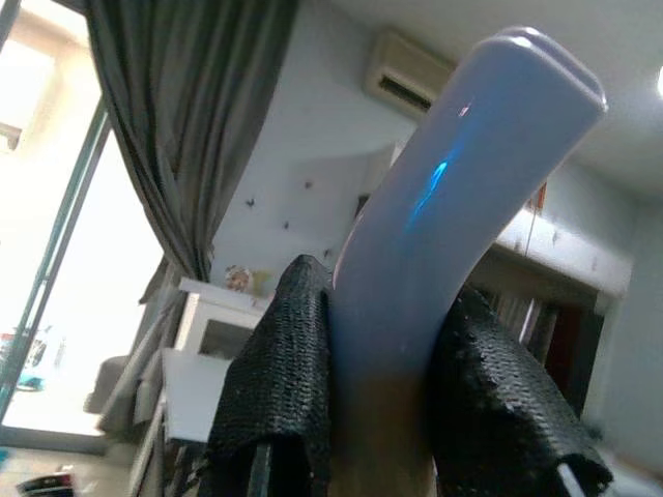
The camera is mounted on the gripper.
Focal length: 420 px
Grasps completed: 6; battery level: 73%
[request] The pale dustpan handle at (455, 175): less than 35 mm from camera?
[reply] No
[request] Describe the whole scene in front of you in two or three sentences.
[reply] A smooth, pale, slightly bent handle-like object stands between two black textured gripper fingers. Behind it is a blurry room with a dark grey curtain beside a bright glass opening, and an air conditioner high on a pale wall. There is also some white furniture and shelving in the background.
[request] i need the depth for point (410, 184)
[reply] 69 mm
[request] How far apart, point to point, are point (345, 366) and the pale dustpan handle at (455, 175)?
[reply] 36 mm
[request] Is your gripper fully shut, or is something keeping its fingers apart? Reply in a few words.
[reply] Held apart by an object
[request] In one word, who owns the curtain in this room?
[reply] Unknown
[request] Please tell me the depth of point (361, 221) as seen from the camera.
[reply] 73 mm
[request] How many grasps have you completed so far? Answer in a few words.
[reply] 6 grasps
